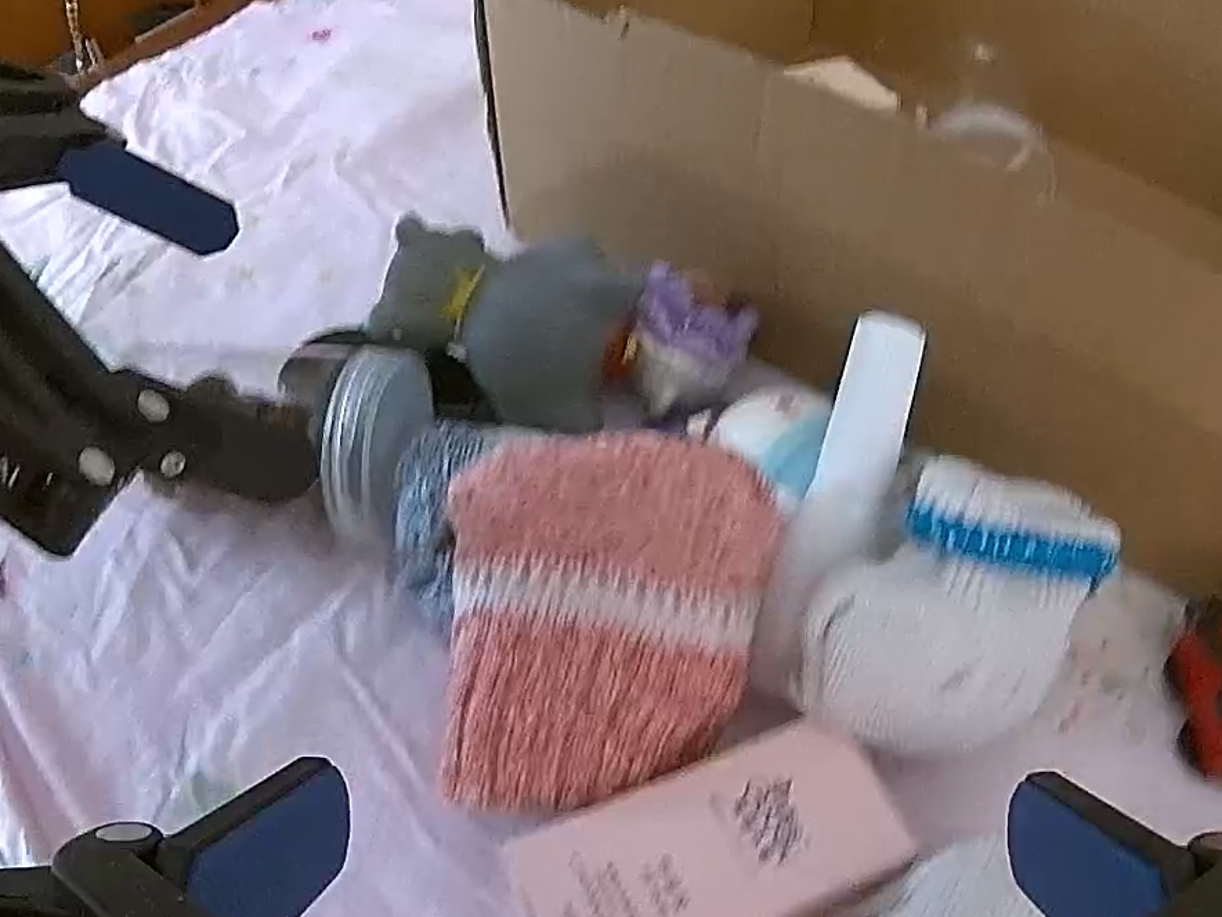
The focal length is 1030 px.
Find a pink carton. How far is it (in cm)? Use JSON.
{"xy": [644, 895], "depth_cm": 19.7}
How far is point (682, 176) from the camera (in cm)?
28.5
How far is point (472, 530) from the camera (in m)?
0.212
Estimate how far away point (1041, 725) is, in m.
0.251
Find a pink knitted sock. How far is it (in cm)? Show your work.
Pixel: (614, 564)
Edge pixels: (606, 795), (615, 436)
Size in the image = √((615 − 606)² + (795 − 436)²) = 359 px
Physical size ≈ 7.6 cm
Distance from the camera = focal length × physical size ÷ size in the image = 1030 × 7.6 ÷ 359 = 21.8 cm
